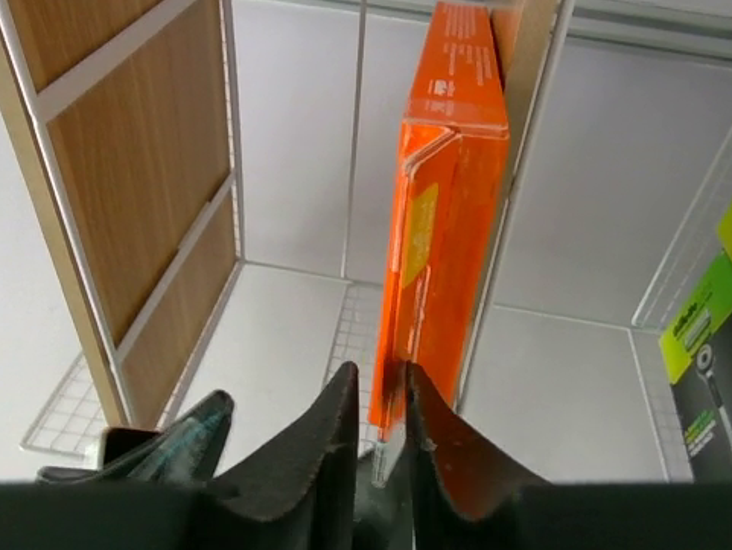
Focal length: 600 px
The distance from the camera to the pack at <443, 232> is 13.6cm.
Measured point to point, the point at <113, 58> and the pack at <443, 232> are 17.8cm apart.
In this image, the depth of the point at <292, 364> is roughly 52.5cm.
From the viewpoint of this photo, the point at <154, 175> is 30.4cm away.
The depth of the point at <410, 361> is 14.6cm.
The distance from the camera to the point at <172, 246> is 34.6cm.
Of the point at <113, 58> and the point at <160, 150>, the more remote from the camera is the point at <160, 150>.
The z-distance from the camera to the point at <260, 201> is 54.0cm.
